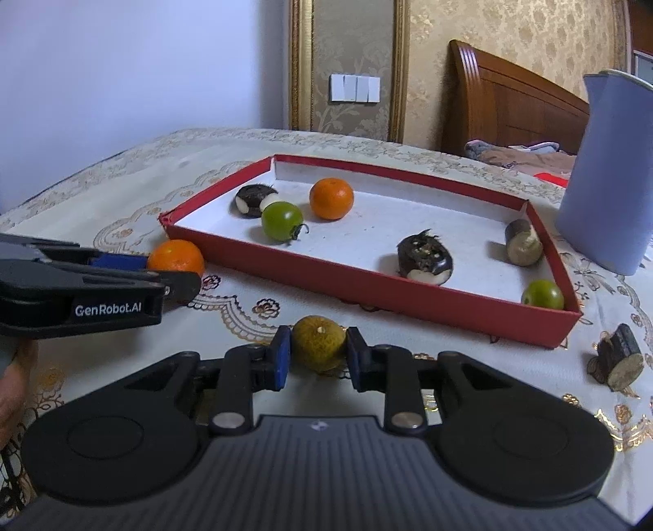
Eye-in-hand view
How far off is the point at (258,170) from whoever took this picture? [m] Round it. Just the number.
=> 0.34
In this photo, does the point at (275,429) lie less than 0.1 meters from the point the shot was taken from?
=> yep
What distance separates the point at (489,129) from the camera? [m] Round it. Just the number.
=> 0.99
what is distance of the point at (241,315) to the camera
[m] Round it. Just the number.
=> 0.19
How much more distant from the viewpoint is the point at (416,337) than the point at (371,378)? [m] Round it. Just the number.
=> 0.08
